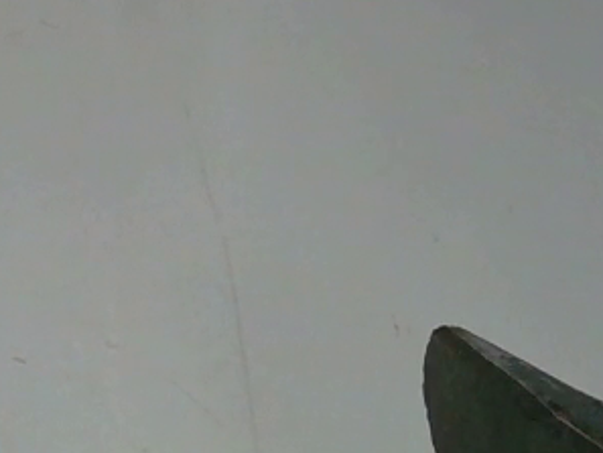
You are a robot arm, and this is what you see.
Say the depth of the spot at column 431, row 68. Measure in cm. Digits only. 38.3
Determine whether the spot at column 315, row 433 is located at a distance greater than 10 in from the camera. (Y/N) Y
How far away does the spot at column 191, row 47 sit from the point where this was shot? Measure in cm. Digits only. 43.1
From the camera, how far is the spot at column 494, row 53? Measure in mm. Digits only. 375
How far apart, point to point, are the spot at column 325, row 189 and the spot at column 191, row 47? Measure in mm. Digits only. 107
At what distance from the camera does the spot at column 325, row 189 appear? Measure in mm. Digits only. 386
